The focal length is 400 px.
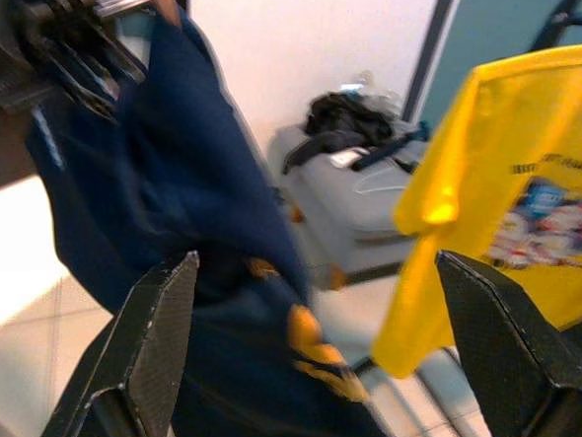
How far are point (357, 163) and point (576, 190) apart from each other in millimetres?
598

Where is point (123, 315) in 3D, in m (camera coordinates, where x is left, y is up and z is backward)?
(0.035, -0.020, -0.083)

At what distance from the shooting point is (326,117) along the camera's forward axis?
3.768ft

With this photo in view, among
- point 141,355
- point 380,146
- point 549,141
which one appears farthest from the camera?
point 380,146

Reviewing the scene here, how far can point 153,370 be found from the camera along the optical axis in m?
0.077

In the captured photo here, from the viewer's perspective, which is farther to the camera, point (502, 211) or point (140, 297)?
point (502, 211)

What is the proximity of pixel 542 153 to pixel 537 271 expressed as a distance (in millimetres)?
210

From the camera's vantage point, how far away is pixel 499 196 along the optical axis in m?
0.540

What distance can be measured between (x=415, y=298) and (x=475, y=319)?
23.74 inches

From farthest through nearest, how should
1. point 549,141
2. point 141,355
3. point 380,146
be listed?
1. point 380,146
2. point 549,141
3. point 141,355

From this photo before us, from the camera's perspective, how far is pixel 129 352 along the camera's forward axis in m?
0.071

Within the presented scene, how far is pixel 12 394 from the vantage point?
0.843 meters

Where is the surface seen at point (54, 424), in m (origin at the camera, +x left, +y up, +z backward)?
(0.037, -0.033, -0.063)

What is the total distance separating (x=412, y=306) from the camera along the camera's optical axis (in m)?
0.673

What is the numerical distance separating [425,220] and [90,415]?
542mm

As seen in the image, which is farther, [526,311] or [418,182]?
[418,182]

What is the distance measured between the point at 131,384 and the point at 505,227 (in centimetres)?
59.5

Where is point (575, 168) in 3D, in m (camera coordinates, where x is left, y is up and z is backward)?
(-0.348, 0.062, -0.493)

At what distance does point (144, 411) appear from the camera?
0.073 meters

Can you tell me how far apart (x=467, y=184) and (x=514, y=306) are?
513 millimetres

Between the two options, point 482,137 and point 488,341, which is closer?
point 488,341

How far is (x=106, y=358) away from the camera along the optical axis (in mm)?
72

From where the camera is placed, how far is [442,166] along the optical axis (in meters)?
0.529
